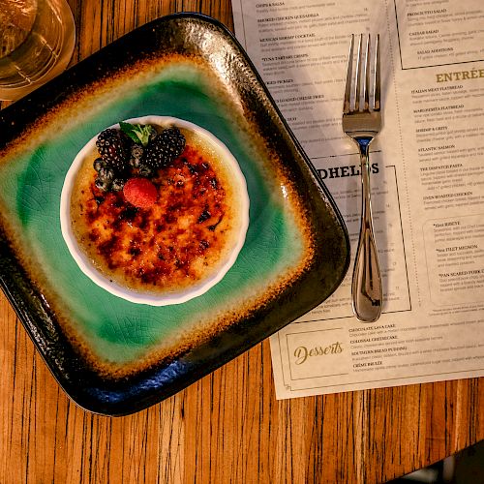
| depth to the berry garnish at column 134, row 153 | 536 mm. |
| direct distance the fork handle at column 367, row 252–the blackberry at column 164, row 148 | 153 mm. |
| camera-to-crème brûlée dessert at column 159, row 209 distance | 557 mm. |
| the raspberry at column 140, row 193 camera range | 529 mm. |
| the spot at pixel column 62, row 292 distance to camera | 573 mm. |
| the fork handle at column 367, row 252 observed depth | 570 mm. |
